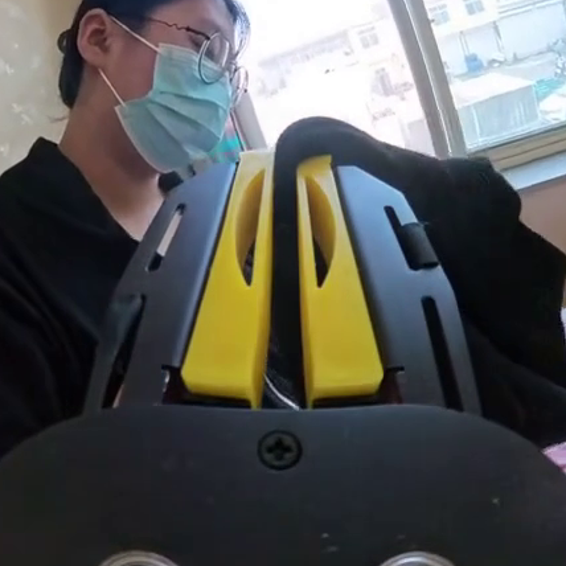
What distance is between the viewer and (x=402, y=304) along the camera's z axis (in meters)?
0.075

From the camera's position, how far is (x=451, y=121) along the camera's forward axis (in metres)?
1.280

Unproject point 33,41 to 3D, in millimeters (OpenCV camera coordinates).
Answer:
(-884, -756, 898)

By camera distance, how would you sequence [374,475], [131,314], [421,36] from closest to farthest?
[374,475], [131,314], [421,36]

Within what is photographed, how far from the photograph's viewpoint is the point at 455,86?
48.48 inches

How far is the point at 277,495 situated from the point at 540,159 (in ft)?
5.565

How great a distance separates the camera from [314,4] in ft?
3.861

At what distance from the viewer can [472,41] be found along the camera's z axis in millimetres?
1111

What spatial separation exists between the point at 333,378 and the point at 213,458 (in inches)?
1.01

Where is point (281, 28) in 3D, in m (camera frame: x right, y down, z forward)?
(-0.007, -1.035, 1.265)

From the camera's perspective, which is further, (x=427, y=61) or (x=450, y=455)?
(x=427, y=61)

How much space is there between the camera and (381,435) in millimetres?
55

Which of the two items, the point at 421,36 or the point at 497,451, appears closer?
the point at 497,451

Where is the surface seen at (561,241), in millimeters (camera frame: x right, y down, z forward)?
(1124, -88, 1256)

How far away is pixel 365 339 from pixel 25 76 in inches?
53.90

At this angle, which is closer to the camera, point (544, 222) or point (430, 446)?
point (430, 446)

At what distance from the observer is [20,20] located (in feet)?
2.724

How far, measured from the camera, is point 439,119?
4.226 feet

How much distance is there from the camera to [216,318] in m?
0.075

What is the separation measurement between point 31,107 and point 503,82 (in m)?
1.792

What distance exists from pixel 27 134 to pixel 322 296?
4.250ft

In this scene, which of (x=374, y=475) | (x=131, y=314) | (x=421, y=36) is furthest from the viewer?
(x=421, y=36)
